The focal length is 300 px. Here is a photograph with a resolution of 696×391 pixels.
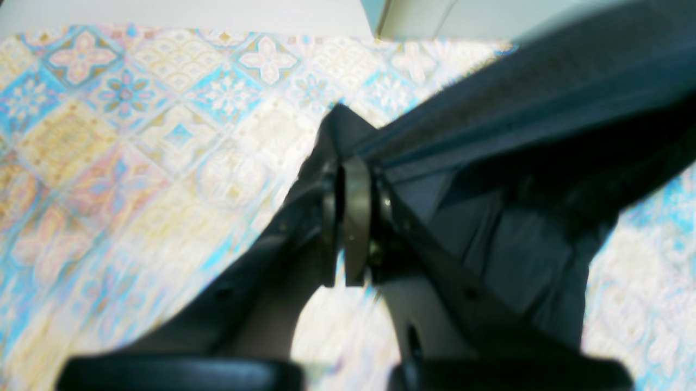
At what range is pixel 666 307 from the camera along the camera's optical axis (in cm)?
41.7

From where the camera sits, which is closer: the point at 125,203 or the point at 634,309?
the point at 125,203

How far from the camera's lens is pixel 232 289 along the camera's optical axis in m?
0.06

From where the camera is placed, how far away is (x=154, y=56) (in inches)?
16.27

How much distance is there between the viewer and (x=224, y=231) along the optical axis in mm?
340

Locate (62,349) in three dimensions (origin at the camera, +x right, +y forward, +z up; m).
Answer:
(-0.275, 0.272, -0.143)

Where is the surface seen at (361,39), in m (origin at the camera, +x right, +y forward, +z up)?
(0.013, 0.494, 0.267)

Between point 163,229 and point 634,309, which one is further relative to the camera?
point 634,309

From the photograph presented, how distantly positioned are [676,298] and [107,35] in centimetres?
91.3

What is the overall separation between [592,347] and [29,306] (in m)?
0.64

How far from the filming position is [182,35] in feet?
1.43

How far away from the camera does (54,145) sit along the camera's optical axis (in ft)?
1.13

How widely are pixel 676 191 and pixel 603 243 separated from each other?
23.1cm

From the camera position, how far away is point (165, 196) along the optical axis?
0.34 metres

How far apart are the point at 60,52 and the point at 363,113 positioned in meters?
0.42

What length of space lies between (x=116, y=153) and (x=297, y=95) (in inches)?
9.36

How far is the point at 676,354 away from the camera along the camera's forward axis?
390 millimetres

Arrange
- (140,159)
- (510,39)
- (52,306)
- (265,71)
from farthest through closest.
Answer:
(510,39) → (265,71) → (140,159) → (52,306)

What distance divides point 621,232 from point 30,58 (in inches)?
34.58

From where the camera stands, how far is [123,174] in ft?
1.13

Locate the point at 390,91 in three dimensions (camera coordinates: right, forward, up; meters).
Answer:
(0.057, 0.465, 0.169)

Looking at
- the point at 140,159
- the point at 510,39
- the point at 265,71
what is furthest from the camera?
the point at 510,39

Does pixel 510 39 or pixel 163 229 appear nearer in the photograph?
pixel 163 229
